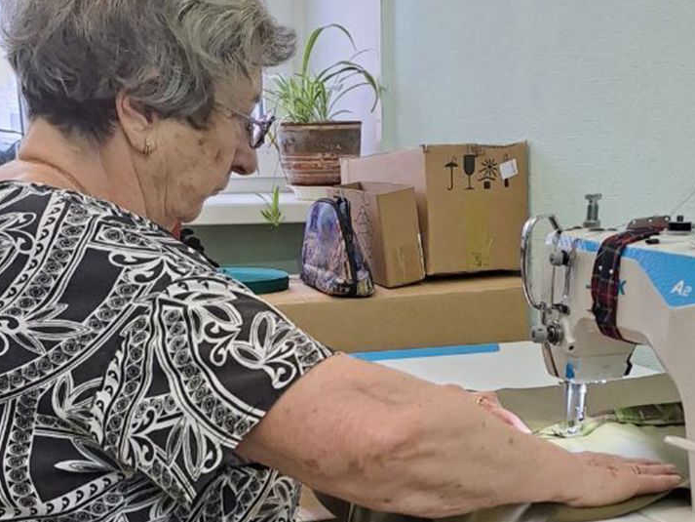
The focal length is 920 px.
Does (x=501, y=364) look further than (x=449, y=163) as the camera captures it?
No

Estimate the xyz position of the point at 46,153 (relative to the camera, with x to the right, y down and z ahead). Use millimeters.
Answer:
(-335, -119, 1034)

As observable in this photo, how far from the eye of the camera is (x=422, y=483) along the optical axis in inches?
33.8

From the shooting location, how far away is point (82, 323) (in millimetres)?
822

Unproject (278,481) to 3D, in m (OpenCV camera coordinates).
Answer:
(-0.08, 0.26, 1.07)

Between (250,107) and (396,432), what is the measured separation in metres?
0.48

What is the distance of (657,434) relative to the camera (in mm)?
1144

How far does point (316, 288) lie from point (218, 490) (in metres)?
1.12

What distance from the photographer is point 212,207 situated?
266 cm

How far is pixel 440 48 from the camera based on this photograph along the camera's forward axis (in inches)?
93.4

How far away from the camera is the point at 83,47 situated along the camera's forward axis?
3.24ft

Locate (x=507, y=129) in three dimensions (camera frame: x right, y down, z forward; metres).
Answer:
(0.36, -0.30, 2.08)

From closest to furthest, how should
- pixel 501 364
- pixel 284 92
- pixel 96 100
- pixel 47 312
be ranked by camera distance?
1. pixel 47 312
2. pixel 96 100
3. pixel 501 364
4. pixel 284 92

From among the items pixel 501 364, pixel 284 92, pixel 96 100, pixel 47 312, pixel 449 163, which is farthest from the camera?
pixel 284 92

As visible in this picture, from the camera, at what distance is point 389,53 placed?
265 centimetres

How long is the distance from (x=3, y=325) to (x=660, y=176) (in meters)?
1.15

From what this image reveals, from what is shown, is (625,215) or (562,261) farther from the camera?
(625,215)

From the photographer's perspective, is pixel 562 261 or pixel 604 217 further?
pixel 604 217

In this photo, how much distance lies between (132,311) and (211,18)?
36 cm

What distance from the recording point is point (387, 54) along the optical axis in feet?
8.70

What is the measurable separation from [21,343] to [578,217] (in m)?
1.29

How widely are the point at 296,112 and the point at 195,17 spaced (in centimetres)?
172

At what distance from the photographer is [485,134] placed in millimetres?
2185
